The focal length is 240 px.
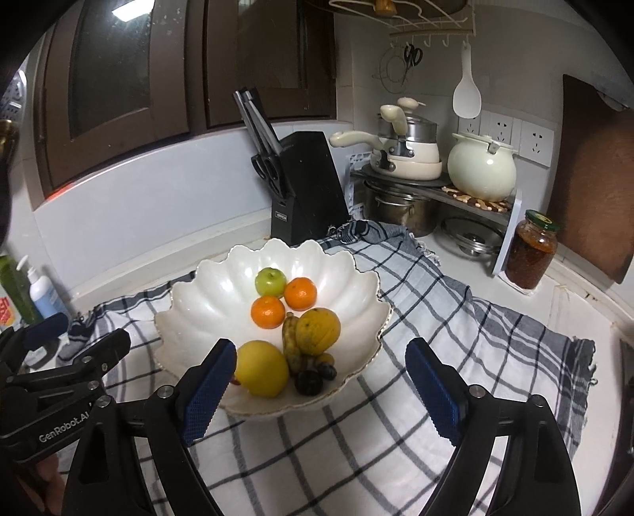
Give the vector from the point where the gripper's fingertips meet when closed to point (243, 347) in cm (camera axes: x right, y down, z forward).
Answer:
(-7.9, 3.9, 10.3)

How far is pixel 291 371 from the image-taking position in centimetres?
24.7

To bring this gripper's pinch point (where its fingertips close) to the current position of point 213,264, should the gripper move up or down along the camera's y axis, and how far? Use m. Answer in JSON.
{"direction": "up", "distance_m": 0.049}

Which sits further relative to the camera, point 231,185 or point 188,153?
point 231,185

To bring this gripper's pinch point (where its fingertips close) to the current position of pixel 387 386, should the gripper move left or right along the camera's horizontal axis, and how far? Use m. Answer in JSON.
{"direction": "right", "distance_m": 0.076}

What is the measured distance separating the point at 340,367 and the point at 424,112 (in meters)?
0.653

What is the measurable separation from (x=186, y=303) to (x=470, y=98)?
643 mm

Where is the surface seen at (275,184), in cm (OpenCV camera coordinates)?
(-8.7, -16.9, 44.4)

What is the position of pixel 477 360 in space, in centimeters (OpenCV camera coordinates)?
(20.9, 11.6, 26.2)

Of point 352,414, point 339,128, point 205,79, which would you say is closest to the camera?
point 352,414

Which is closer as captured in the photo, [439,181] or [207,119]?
[207,119]

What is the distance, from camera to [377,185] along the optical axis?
52.6 centimetres

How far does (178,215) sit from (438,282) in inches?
19.73

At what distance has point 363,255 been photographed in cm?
48.3

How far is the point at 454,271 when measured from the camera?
437mm

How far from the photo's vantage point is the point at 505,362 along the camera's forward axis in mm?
251

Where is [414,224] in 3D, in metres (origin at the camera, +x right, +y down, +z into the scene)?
(0.212, -0.109, 0.517)

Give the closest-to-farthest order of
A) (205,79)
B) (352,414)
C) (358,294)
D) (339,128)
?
(352,414) → (358,294) → (205,79) → (339,128)

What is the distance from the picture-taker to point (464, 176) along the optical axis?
1.312 feet

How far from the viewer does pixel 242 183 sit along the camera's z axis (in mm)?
477

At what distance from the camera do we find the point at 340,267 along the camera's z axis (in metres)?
0.357

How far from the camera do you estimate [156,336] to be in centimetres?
30.8

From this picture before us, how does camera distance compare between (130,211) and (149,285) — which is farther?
(149,285)

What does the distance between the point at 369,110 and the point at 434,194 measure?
12.90 inches

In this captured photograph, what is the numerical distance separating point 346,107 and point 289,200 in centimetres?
35.9

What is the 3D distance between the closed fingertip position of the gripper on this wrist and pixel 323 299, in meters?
0.231

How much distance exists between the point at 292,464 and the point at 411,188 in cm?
50.5
